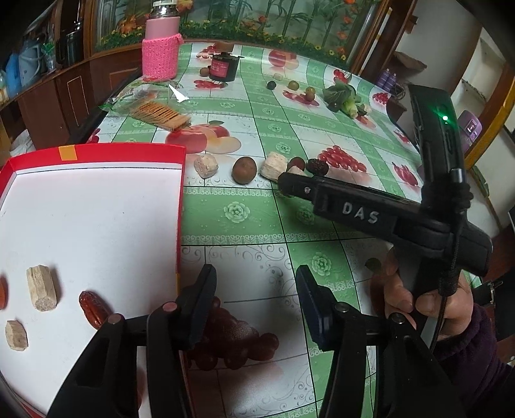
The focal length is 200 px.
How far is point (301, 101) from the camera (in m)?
0.362
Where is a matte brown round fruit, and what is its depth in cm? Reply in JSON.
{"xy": [244, 168], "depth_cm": 18.0}
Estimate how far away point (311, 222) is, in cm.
18.7
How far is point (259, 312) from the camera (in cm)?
13.0
